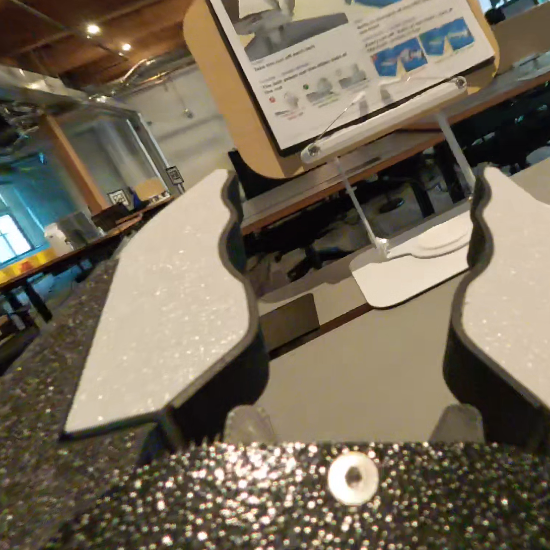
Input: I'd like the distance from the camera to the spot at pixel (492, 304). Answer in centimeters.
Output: 7.4
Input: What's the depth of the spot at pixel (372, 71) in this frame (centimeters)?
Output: 43.2
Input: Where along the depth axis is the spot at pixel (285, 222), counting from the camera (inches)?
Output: 79.7
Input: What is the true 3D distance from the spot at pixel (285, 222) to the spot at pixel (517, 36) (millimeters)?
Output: 1390
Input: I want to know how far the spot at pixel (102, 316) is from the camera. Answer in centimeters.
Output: 8.6
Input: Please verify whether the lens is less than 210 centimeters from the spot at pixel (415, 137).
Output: yes
